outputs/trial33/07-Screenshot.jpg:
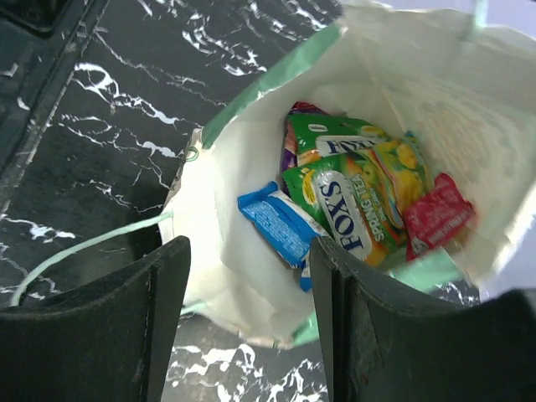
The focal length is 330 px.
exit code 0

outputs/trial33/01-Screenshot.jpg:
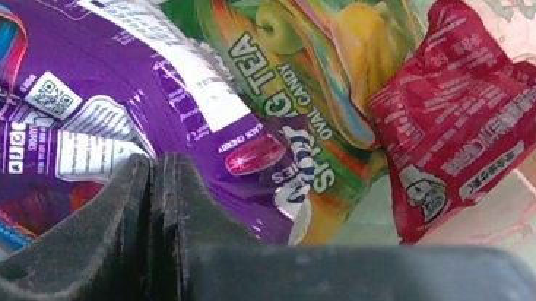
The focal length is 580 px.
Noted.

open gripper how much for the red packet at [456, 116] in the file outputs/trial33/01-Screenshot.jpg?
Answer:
Probably around 2.4 inches.
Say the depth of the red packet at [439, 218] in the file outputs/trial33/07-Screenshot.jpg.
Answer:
About 12.2 inches.
